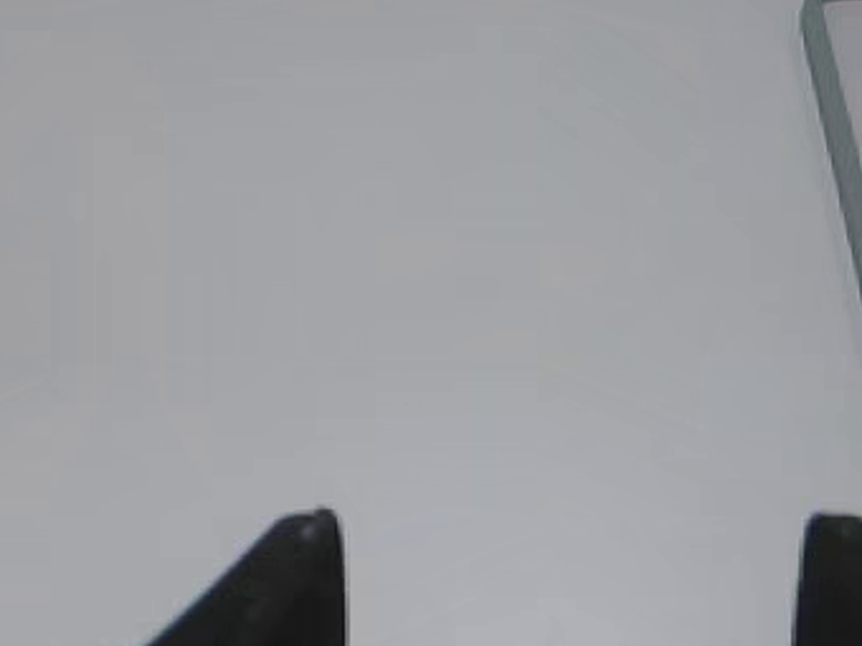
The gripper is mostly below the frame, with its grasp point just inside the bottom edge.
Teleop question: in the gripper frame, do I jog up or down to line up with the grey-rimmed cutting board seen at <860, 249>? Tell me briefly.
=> Go down.
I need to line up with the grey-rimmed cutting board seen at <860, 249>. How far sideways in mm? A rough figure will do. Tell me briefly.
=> Looks like 104 mm to the right.
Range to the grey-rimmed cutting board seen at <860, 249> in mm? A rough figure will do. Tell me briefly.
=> Roughly 428 mm.
